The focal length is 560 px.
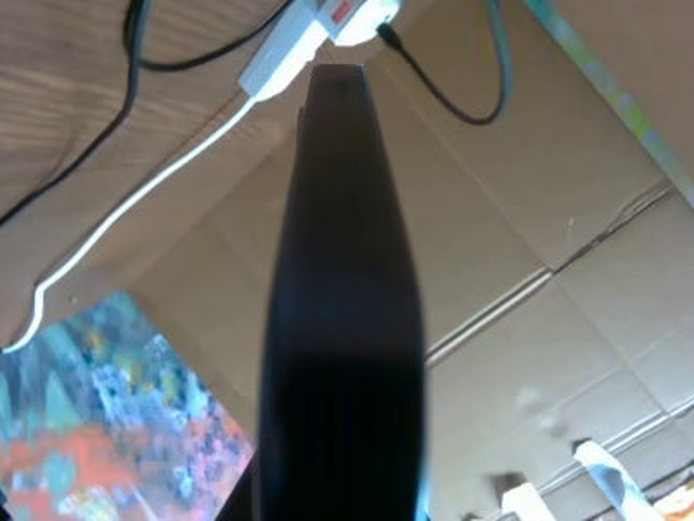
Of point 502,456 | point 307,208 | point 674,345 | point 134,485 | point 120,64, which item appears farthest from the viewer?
point 134,485

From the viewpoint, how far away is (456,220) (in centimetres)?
92.2

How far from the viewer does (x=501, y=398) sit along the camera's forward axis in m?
0.973

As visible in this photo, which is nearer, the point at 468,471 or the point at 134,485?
the point at 468,471

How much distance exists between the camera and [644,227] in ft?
2.920

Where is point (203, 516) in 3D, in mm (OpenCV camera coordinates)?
(-291, 518, 1109)

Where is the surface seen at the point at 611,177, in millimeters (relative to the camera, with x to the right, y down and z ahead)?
(398, -125, 883)

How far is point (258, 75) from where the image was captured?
0.479m

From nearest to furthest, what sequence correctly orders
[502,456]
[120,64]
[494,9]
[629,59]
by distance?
[120,64]
[629,59]
[494,9]
[502,456]

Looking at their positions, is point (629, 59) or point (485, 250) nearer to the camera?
point (629, 59)

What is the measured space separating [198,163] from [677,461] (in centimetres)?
89.4

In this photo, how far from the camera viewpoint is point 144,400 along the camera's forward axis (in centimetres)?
107.3

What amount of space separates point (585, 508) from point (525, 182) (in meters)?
0.571

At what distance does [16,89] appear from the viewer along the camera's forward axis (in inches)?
10.31

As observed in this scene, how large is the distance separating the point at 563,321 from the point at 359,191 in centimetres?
93.7

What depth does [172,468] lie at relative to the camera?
1.097m

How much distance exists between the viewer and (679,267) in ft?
2.932

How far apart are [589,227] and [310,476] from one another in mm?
931

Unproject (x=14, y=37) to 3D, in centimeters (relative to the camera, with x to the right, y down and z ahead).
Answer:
(-14.4, -9.7, 23.2)

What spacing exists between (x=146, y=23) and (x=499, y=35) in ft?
2.260

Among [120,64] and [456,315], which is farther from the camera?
[456,315]

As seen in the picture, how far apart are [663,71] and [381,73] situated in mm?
385

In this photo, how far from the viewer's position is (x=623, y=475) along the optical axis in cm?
97.3
